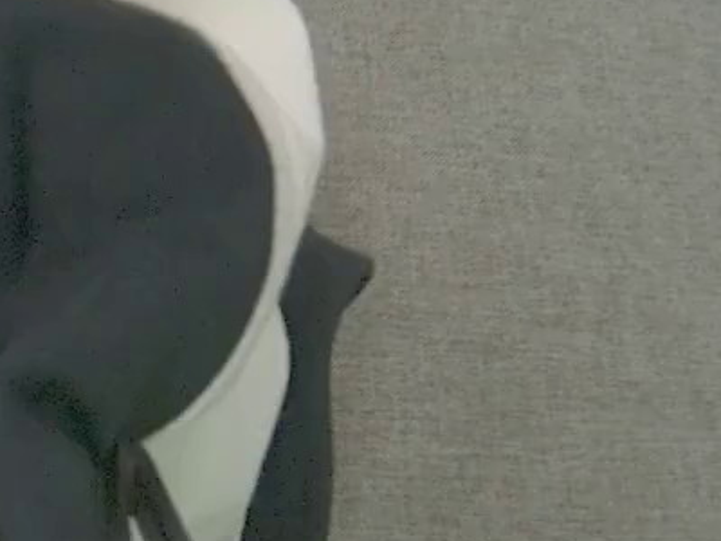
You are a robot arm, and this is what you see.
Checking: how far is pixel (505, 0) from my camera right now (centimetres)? About 24.4 cm.
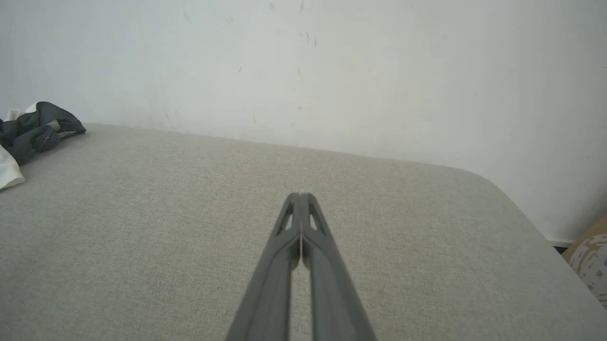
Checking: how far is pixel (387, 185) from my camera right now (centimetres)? About 39.2 cm.
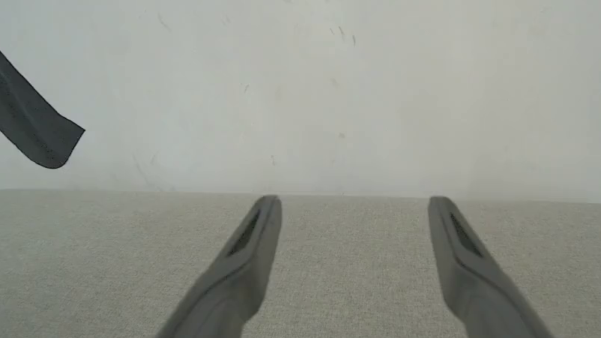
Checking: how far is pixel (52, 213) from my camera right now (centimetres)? About 51.4 cm.
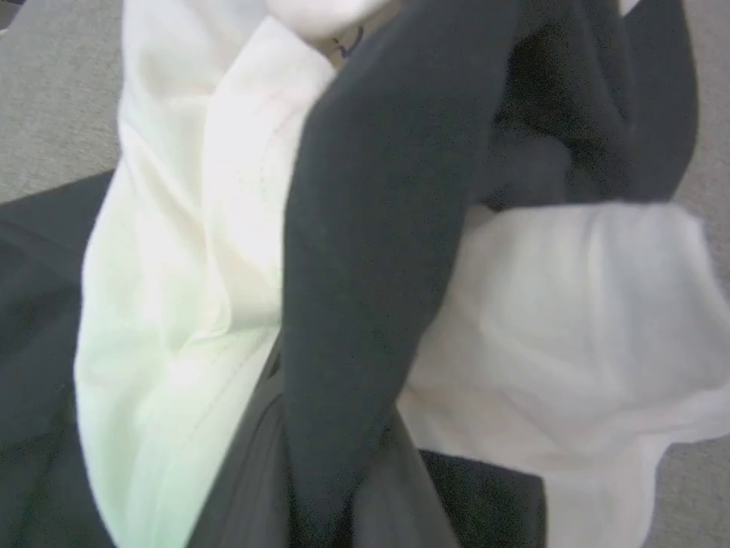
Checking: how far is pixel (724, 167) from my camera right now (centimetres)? About 17.8 cm.
